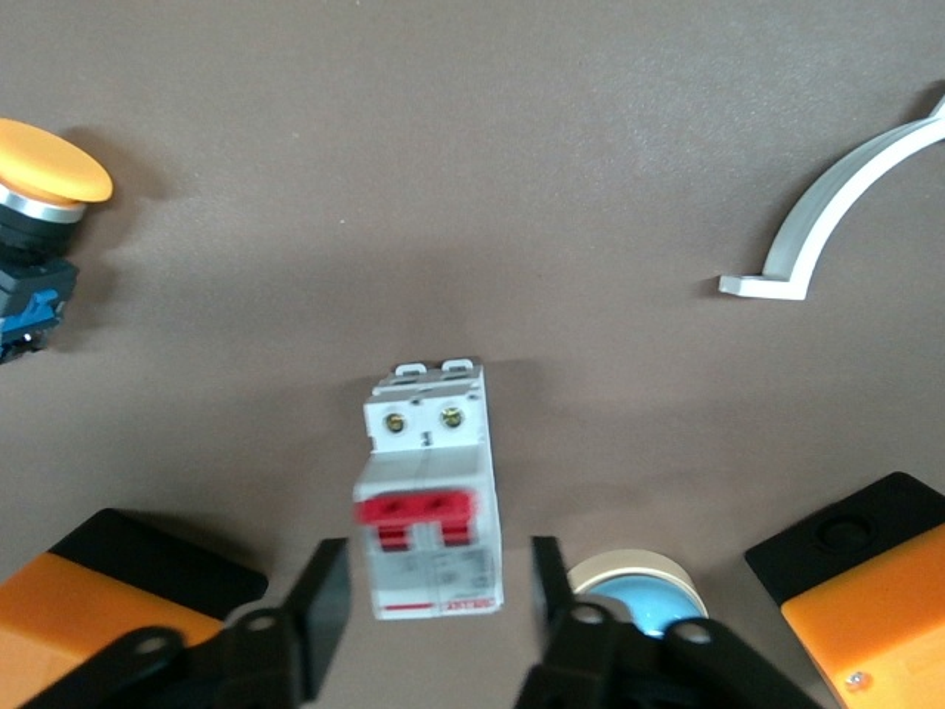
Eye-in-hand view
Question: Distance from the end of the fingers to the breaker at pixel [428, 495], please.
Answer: It measures 2.2 centimeters.

